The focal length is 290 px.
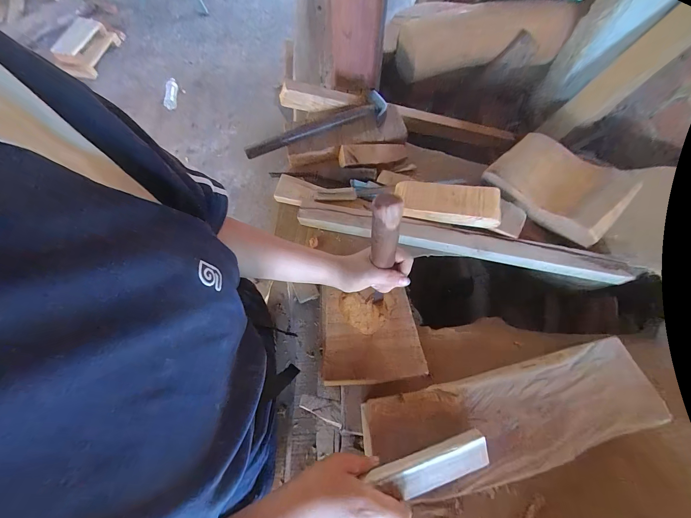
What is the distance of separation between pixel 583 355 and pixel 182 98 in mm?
2461

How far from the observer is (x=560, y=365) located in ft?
1.510

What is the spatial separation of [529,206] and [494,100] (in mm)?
740

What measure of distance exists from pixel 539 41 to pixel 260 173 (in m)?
1.321

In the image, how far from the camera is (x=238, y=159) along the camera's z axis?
172.7 centimetres

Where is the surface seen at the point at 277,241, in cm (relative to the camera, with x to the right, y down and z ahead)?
(-9.6, -2.5, 41.6)

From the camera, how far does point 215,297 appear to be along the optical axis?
0.222 metres

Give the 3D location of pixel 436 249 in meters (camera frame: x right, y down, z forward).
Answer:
(0.176, -0.018, 0.571)

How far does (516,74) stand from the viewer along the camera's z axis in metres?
1.025

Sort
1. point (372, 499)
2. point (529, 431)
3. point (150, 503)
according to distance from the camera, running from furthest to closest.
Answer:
1. point (529, 431)
2. point (372, 499)
3. point (150, 503)

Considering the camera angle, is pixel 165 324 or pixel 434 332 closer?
pixel 165 324

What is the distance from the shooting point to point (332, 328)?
1.584ft

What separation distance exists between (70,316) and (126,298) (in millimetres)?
26

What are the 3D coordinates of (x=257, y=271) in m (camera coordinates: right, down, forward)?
(-0.125, 0.017, 0.417)

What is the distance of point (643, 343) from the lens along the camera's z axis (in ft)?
2.027

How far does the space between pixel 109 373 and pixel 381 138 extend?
0.649 m

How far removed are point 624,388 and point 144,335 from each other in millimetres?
643

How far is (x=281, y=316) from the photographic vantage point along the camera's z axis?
0.707 metres

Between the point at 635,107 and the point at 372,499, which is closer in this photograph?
the point at 372,499

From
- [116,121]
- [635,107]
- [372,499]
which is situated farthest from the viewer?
[635,107]

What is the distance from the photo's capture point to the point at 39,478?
125 millimetres

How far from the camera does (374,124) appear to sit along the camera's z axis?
69.0 centimetres

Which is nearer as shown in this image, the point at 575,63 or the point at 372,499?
the point at 372,499
